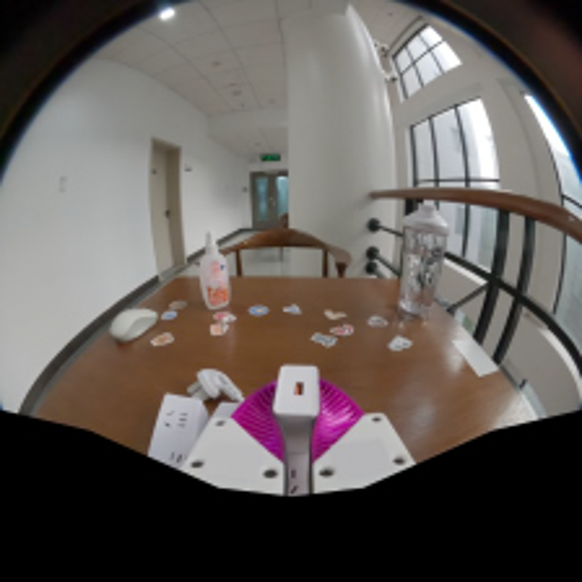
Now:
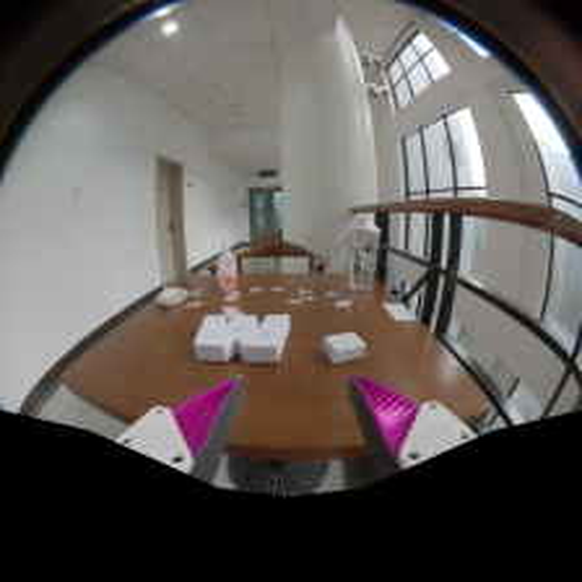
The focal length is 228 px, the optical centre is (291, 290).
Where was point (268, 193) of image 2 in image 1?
[271, 177]
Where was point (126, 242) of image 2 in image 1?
[117, 232]
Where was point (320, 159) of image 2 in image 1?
[334, 136]
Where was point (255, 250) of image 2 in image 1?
[258, 240]
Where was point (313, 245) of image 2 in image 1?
[326, 234]
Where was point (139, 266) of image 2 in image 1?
[131, 256]
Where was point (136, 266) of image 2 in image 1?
[128, 256]
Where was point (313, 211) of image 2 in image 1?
[325, 195]
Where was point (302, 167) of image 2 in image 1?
[313, 144]
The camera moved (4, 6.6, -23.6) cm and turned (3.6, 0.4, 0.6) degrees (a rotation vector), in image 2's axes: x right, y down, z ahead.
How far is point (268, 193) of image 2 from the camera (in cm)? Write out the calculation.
Same point in image 1: (271, 177)
Lens distortion: too large to triangulate
Depth ≈ 705.0 cm
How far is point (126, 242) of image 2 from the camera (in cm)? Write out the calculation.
Same point in image 1: (117, 232)
Lens distortion: too large to triangulate
Depth ≈ 216.5 cm
